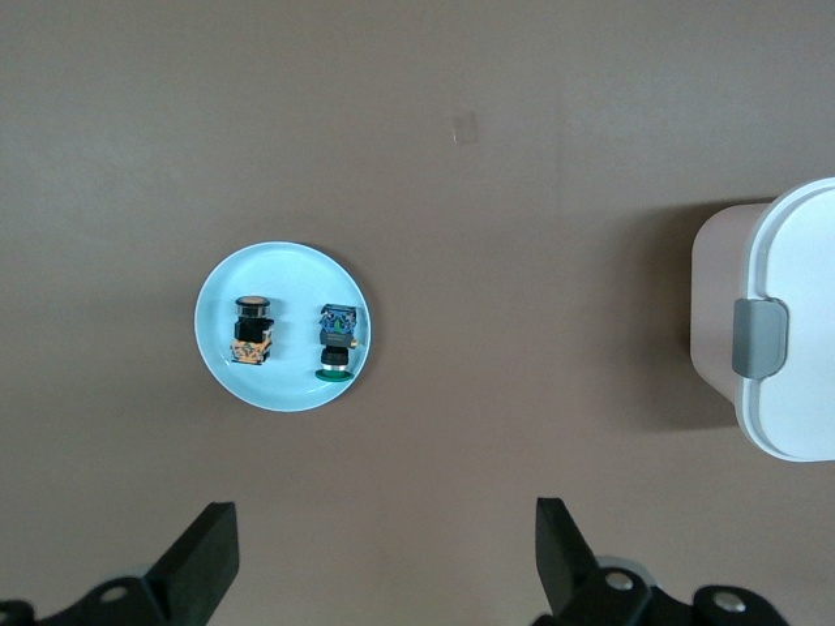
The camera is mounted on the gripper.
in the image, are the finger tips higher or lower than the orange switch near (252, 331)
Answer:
lower
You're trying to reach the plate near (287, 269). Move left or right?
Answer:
left
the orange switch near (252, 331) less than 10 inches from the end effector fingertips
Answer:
no
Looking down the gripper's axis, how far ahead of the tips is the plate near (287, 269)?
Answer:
37.7 centimeters
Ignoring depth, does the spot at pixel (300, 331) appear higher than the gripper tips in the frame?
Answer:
yes
